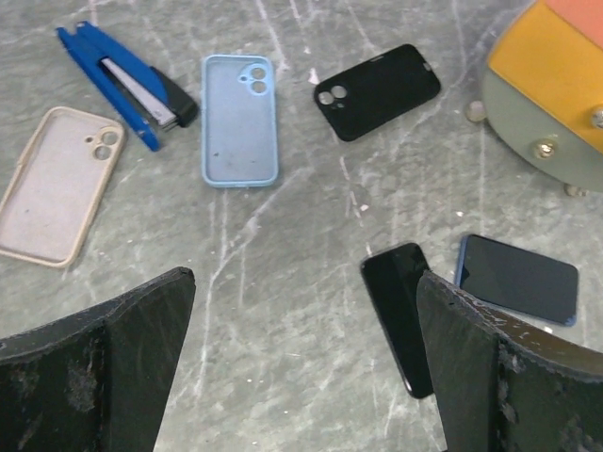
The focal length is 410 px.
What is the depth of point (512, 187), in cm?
48.3
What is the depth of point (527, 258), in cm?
45.5
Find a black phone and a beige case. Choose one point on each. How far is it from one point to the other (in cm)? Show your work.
Black phone: at (400, 315), depth ≈ 41.1 cm
Beige case: at (54, 184), depth ≈ 38.4 cm
Offset in the image plane ≈ 35.9 cm
Depth offset = 41.1 − 38.4 = 2.7 cm
Total distance = √(offset in the image plane² + depth offset²) = √(35.9² + 2.7²) = 36.0 cm
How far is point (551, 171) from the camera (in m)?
0.46
